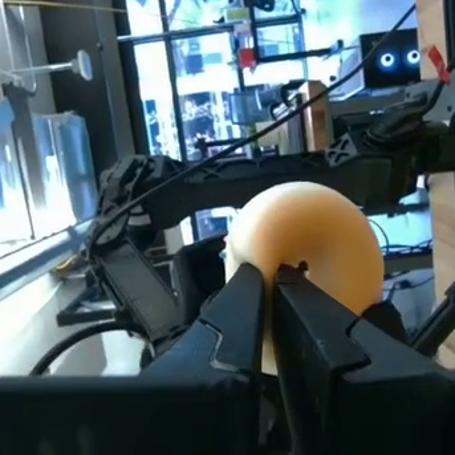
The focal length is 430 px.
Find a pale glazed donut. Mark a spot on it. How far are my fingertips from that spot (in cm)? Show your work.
Where the fingertips would meet: at (274, 287), depth: about 10.9 cm
Pale glazed donut: at (297, 224), depth: about 11.0 cm
Forward = object depth - fingertip depth = 11.0 - 10.9 = 0.1 cm
Right of the fingertips: about 0.6 cm
Down from the fingertips: about -1.6 cm
Distance = sqrt(forward^2 + right^2 + down^2) = sqrt(0.1^2 + 0.6^2 + (-1.6)^2) = 1.7 cm
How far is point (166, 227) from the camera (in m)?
0.47
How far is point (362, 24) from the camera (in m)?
3.02
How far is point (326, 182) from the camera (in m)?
0.45
